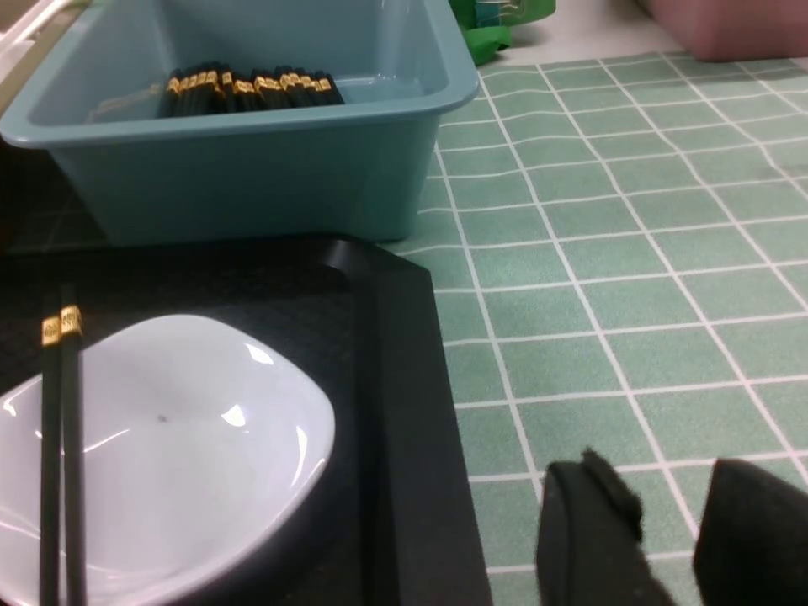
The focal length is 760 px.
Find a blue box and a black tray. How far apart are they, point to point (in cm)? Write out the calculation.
Blue box: at (250, 177), depth ≈ 38.4 cm
Black tray: at (400, 379), depth ≈ 29.2 cm
Offset in the image plane ≈ 11.8 cm
Depth offset = 38.4 - 29.2 = 9.2 cm
Distance = √(offset in the image plane² + depth offset²) = √(11.8² + 9.2²) = 15.0 cm
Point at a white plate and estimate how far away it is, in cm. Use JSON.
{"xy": [190, 438], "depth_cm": 30.9}
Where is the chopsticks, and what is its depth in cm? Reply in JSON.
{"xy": [72, 439], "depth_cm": 30.0}
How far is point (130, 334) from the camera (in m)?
0.322
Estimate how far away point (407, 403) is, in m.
0.282
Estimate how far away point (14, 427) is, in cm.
29.3
